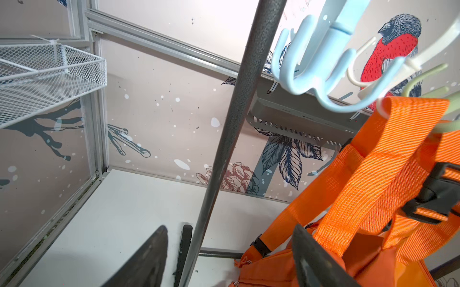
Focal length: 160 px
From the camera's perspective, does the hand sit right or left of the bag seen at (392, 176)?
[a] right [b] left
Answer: b
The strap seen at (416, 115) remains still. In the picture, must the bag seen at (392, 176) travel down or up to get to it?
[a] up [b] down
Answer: a
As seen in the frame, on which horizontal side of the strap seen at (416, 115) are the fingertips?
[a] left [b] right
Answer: a
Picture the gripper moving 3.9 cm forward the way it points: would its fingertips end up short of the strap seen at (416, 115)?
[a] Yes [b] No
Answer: a
